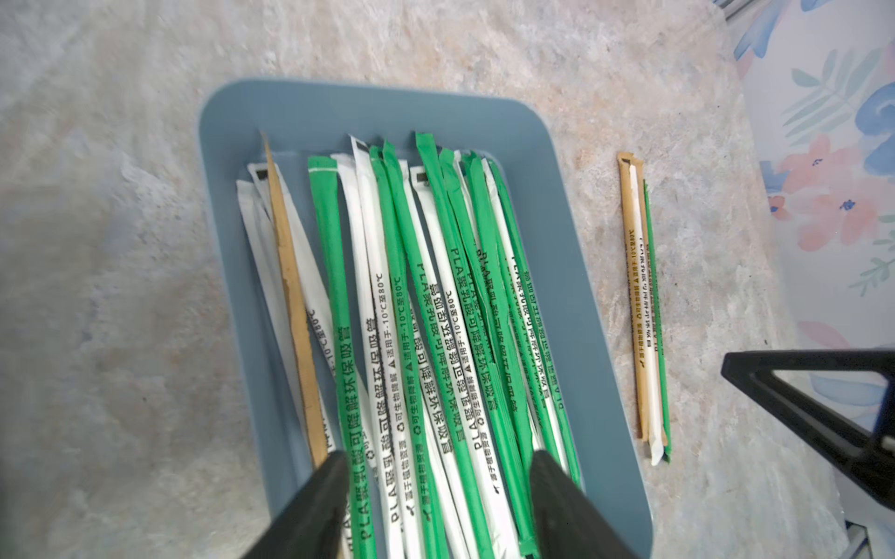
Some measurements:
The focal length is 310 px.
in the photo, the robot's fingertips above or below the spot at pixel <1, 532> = above
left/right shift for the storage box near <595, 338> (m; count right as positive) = 0.09
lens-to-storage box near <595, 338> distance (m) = 0.19
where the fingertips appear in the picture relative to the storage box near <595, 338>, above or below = below
